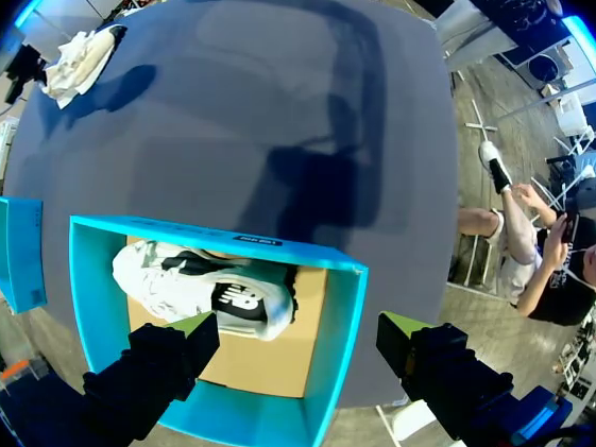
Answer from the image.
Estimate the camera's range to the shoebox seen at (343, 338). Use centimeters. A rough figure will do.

~21 centimeters

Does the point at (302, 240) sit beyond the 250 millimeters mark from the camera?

yep

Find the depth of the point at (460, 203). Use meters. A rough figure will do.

~1.16 meters

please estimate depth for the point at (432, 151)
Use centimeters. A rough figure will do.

~35 centimeters

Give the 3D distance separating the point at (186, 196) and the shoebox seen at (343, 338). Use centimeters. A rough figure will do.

~30 centimeters

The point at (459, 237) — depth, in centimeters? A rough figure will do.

~117 centimeters

